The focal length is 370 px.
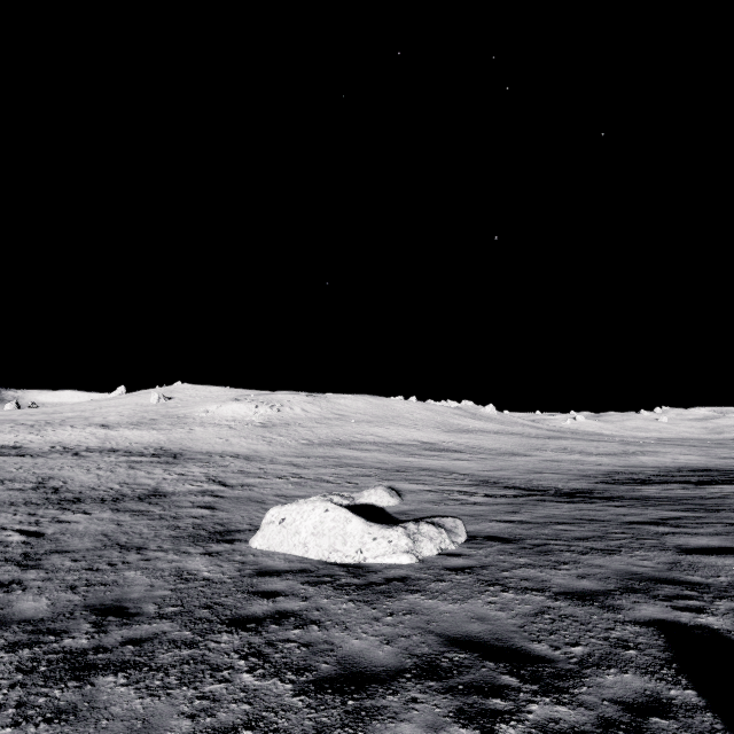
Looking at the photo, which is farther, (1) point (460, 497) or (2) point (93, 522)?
(1) point (460, 497)

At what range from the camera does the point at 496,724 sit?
323cm

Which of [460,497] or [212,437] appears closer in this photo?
[460,497]

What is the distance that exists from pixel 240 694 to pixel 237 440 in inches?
1540

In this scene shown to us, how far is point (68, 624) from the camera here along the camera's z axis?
546cm

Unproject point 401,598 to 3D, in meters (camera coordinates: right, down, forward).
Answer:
(0.57, 3.79, 6.01)

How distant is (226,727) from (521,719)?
2.64 metres

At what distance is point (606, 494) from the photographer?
1672 centimetres

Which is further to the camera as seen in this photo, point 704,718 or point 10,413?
point 10,413

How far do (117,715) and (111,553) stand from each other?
6.70 meters

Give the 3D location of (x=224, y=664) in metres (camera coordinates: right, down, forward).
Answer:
(-1.67, 3.48, 4.30)

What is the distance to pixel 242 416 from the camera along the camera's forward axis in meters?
54.4

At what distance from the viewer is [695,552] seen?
7.82 metres

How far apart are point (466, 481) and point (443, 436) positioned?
28.9 meters

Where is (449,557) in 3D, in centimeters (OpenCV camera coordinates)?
(180, 420, 807)

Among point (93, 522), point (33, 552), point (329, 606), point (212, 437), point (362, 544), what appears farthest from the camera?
point (212, 437)

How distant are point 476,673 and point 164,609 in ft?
16.0

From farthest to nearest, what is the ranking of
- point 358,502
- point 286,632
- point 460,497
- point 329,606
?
point 460,497 → point 358,502 → point 329,606 → point 286,632

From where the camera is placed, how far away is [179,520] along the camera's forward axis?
12.0 metres

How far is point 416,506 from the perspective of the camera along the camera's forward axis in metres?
14.6

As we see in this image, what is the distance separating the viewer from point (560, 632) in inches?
187

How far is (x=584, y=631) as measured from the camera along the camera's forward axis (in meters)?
4.74

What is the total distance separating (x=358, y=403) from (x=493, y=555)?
213ft
